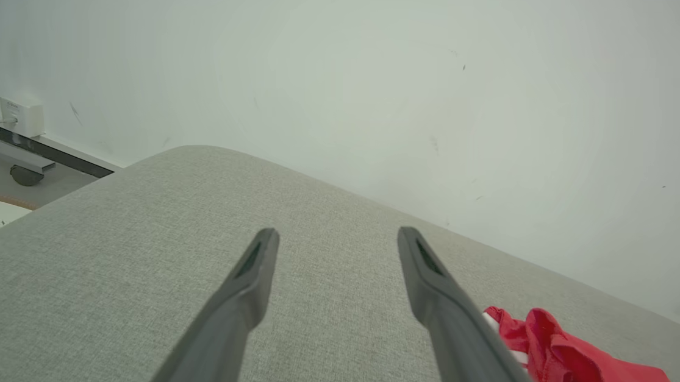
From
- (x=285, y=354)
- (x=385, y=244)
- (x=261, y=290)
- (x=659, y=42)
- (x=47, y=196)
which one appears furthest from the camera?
(x=47, y=196)

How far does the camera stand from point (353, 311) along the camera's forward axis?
0.238 meters

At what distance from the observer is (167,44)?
0.608 m

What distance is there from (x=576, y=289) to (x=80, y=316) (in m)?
0.498

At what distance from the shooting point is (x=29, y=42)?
627mm

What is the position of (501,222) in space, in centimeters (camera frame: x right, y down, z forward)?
(35.6, 7.0, 66.7)

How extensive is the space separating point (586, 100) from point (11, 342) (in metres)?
0.795

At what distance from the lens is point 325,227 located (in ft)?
1.071

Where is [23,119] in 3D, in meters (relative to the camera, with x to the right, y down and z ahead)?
(-0.774, -0.175, 0.671)

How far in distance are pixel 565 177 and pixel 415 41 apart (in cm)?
41.1

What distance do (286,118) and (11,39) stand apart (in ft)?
2.229

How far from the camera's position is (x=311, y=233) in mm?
309

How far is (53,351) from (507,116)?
27.12 inches

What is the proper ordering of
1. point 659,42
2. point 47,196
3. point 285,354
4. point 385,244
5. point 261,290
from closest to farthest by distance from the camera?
point 261,290 → point 285,354 → point 385,244 → point 659,42 → point 47,196

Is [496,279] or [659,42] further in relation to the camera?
[659,42]

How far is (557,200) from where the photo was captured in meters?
0.634

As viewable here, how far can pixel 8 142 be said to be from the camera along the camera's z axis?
0.700m

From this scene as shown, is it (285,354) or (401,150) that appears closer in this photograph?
(285,354)

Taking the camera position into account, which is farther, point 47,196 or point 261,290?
point 47,196

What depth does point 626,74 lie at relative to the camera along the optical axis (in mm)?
522

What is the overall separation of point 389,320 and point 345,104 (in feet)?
1.564

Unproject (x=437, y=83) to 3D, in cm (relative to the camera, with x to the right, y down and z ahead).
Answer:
(18.9, -20.9, 58.0)

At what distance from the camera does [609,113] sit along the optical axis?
55.2 cm
